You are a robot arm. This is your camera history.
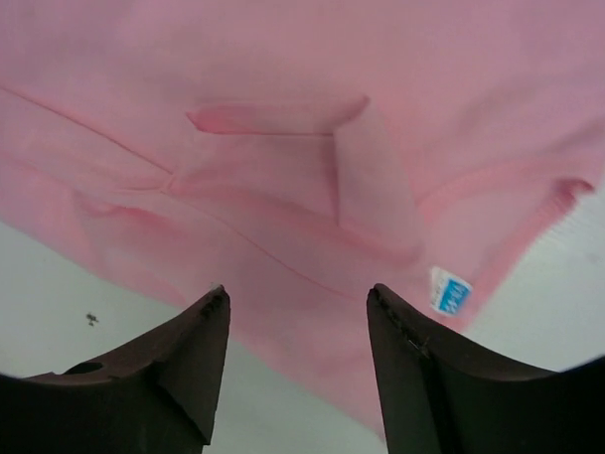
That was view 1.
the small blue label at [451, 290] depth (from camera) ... 24 centimetres
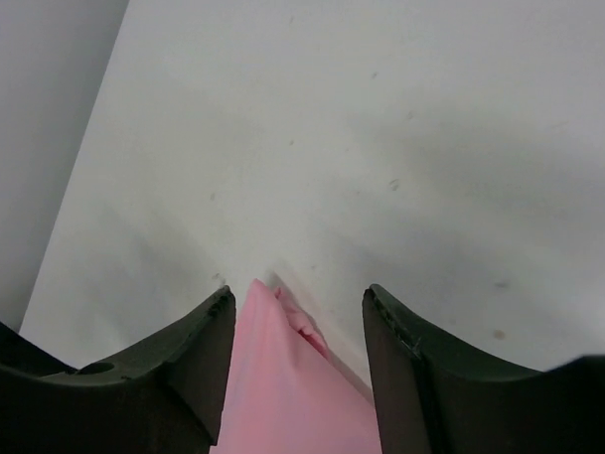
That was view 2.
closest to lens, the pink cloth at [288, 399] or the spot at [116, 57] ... the pink cloth at [288, 399]
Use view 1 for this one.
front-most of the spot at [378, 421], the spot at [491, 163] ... the spot at [491, 163]
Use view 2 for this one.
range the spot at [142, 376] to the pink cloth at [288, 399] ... 23 centimetres
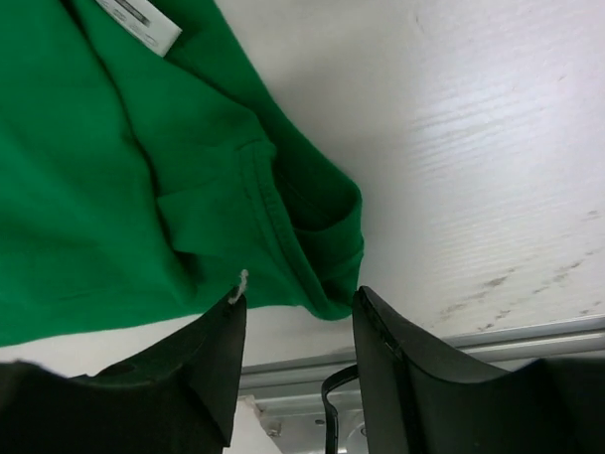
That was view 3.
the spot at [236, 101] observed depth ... 14 centimetres
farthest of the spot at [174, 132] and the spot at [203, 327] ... the spot at [174, 132]
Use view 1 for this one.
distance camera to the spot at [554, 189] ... 22 centimetres
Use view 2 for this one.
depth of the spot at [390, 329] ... 10 centimetres
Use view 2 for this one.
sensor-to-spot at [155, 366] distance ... 7 centimetres
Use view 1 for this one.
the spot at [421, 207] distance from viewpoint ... 24 centimetres
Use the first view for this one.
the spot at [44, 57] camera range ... 25 centimetres
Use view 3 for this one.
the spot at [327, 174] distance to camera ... 15 centimetres
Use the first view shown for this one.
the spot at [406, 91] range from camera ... 23 centimetres
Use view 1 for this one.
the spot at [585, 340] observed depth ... 24 centimetres
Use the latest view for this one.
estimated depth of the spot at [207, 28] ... 12 centimetres
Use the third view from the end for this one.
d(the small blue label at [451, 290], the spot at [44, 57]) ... 30 centimetres
